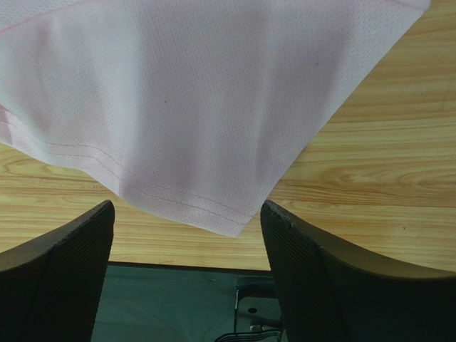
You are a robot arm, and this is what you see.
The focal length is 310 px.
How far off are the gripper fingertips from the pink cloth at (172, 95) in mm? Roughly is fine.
About 53 mm

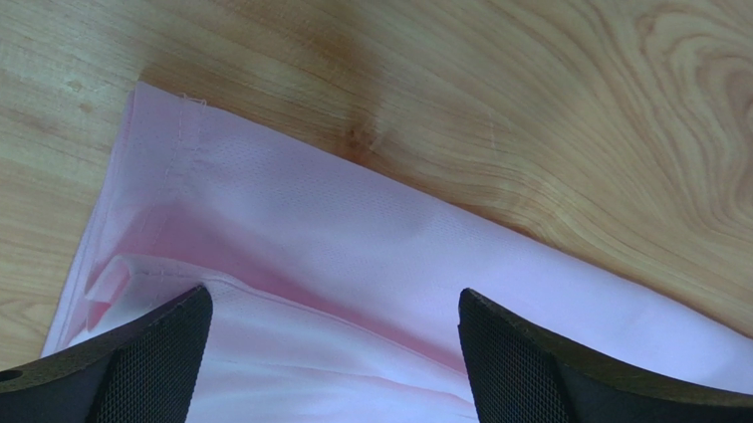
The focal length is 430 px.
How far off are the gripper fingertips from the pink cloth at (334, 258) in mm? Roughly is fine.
About 31 mm

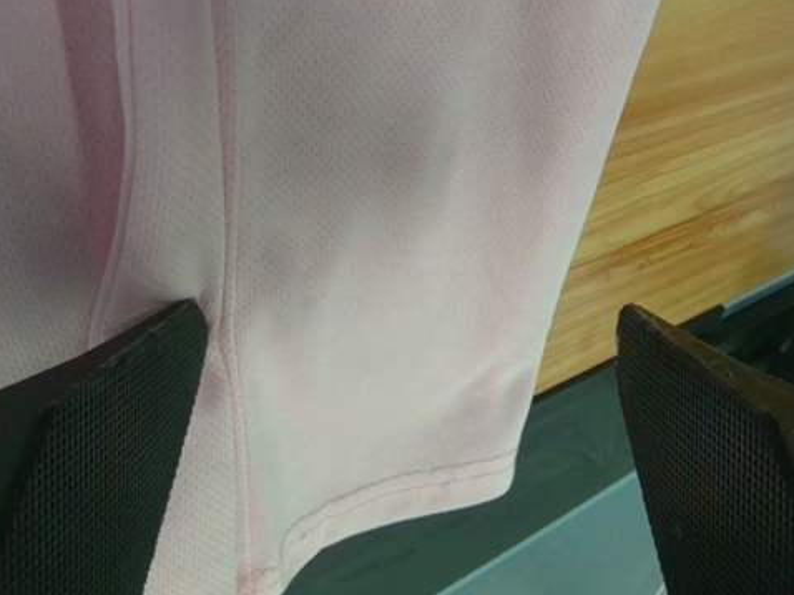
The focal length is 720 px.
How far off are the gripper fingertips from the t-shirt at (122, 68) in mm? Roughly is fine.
About 73 mm

